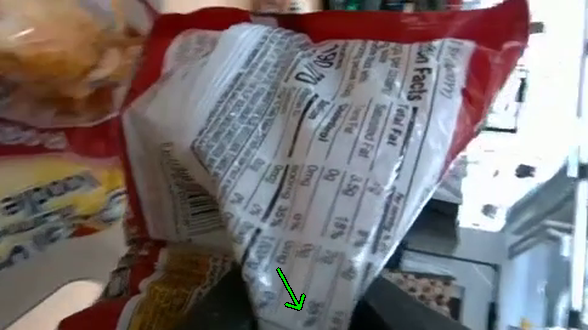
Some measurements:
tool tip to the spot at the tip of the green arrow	0.035 meters
